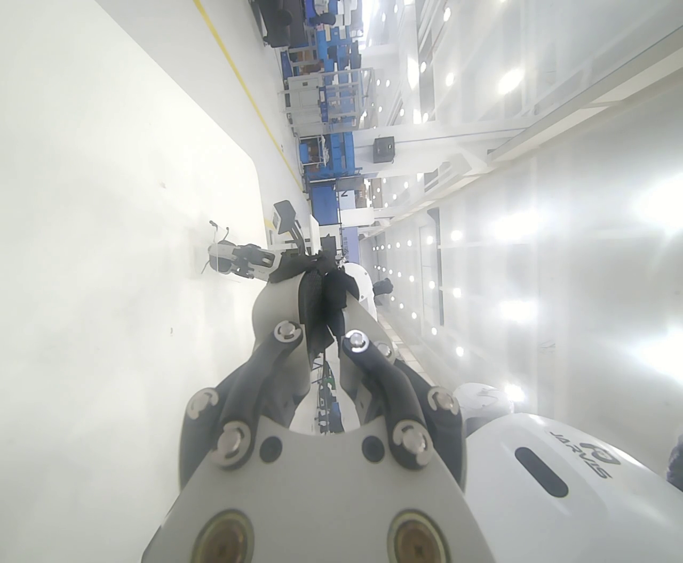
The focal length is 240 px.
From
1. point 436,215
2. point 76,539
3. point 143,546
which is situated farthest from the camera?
point 436,215

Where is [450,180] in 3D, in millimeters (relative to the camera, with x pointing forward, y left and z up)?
(7043, -3603, 2942)

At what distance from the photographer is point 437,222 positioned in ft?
26.18

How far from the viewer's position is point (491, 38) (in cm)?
556.9

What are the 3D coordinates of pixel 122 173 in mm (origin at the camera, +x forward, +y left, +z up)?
(279, 241, 125)

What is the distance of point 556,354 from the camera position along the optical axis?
17.283 feet

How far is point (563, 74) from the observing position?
15.828 feet

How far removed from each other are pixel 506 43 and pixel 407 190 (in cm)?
380.6

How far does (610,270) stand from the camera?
14.545ft

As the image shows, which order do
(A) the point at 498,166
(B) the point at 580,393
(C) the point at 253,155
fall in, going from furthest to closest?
(A) the point at 498,166, (B) the point at 580,393, (C) the point at 253,155

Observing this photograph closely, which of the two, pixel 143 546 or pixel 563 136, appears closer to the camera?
pixel 143 546

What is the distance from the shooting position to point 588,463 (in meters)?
0.30

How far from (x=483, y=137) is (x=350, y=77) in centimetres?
379.0

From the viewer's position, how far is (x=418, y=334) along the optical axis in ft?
27.50

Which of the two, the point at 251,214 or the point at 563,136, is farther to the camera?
the point at 563,136

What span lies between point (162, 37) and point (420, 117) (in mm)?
7502

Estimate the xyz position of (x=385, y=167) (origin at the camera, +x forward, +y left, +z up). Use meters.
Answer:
(6.799, -1.633, 3.208)

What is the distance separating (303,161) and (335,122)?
124.3 cm

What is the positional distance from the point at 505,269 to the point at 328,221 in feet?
16.47

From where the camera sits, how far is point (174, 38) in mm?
1512

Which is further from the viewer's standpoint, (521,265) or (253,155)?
(521,265)

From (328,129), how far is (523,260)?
5.76 m

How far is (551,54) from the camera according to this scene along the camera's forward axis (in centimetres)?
487.3
